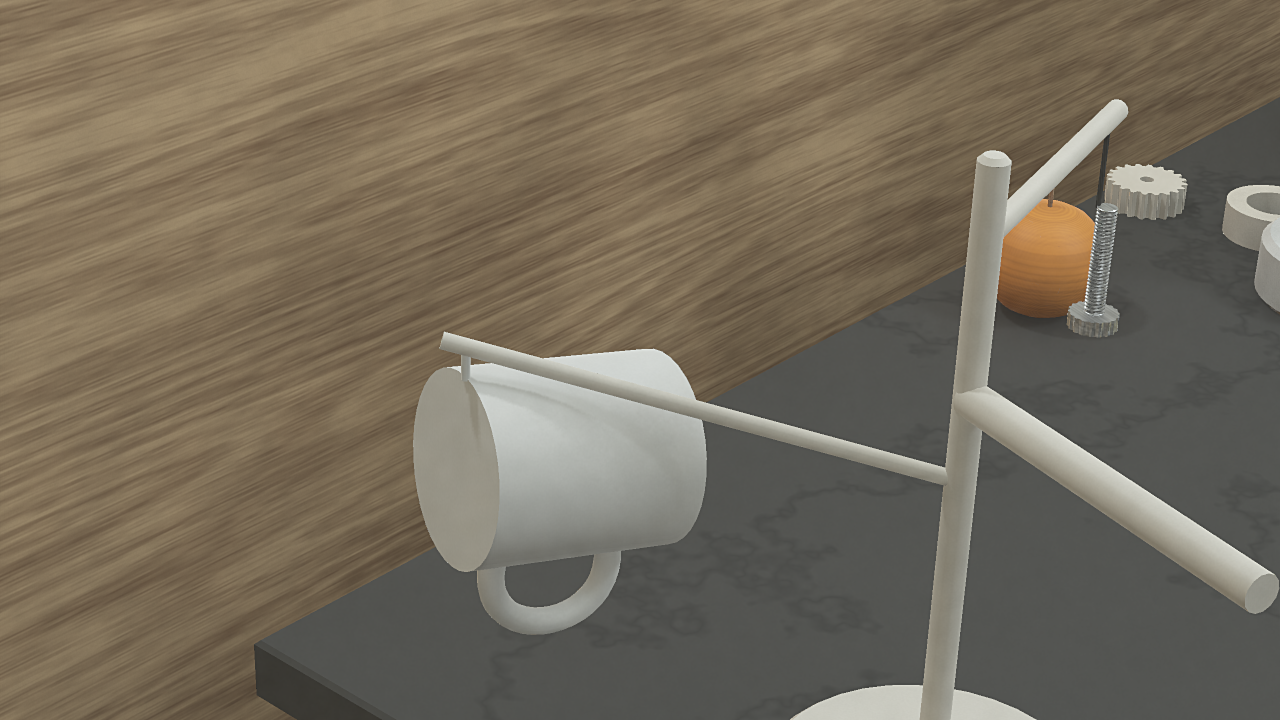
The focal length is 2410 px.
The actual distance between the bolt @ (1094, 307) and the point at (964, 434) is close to 112mm.
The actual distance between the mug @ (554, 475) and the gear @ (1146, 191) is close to 673mm.
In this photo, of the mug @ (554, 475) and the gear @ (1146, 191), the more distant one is the gear.
